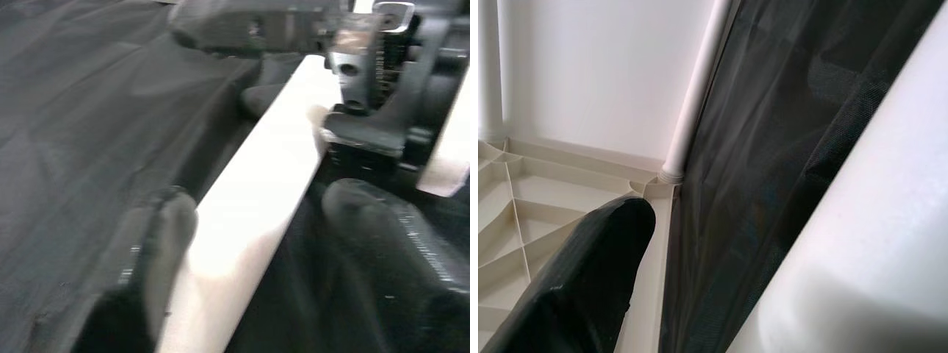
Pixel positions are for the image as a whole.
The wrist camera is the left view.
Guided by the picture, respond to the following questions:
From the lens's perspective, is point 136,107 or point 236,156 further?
point 136,107

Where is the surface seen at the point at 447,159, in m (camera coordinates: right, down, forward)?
(0.070, -0.006, 0.098)

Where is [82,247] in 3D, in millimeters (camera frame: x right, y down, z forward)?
(-79, 36, 150)

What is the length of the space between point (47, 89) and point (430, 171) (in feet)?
0.940

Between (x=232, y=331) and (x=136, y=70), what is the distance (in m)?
0.221

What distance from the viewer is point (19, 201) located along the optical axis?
17.8 cm

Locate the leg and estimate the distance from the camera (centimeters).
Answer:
(257, 198), 11.6 centimeters

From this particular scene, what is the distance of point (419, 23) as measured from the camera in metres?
0.106

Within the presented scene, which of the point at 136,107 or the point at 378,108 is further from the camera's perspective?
the point at 136,107

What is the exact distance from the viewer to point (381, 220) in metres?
0.072

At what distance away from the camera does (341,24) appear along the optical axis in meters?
0.097

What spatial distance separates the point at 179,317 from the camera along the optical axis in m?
0.091

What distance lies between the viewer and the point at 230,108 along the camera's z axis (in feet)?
0.651

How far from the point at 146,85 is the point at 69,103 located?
0.211 ft

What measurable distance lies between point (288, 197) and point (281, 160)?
0.67 inches

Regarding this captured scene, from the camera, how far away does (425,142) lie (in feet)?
0.329

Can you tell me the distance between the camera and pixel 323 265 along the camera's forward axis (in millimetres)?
119
